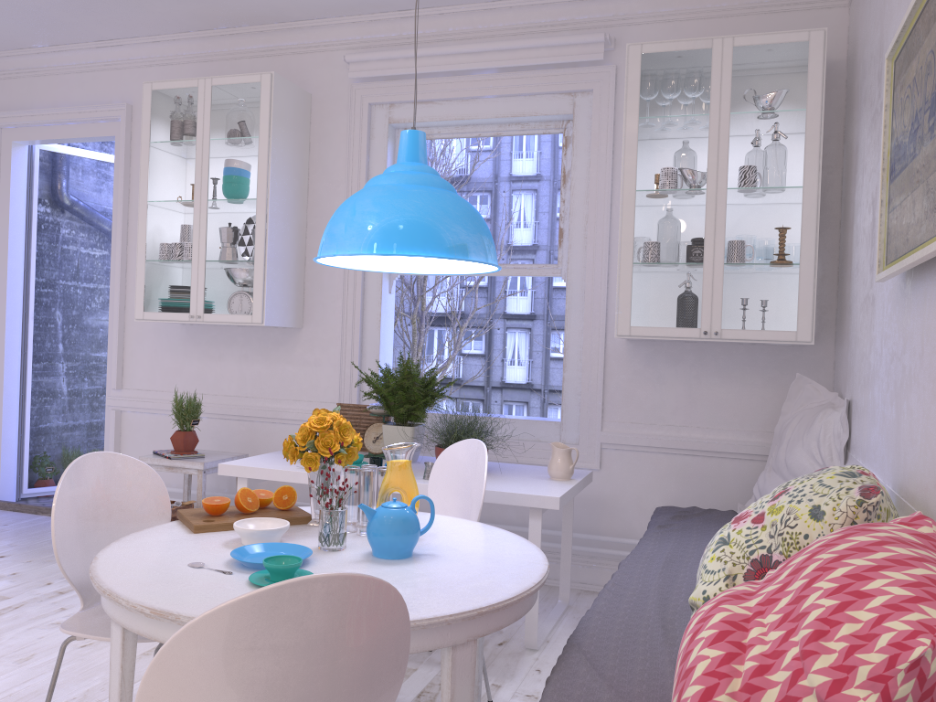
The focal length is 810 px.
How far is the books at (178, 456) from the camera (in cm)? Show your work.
Edge pixels: (152, 454), (204, 455)
True size ≈ 27.3 cm
Size in pixels = √((204 - 152)² + (455 - 454)²) = 52 px
Distance = focal length · true size / size in pixels = 810 · 27.3 / 52 = 425.2 cm
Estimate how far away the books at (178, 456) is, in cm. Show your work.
Edge pixels: (153, 454), (205, 455)
True size ≈ 26.9 cm
Size in pixels = √((205 - 153)² + (455 - 454)²) = 52 px
Distance = focal length · true size / size in pixels = 810 · 26.9 / 52 = 419.0 cm
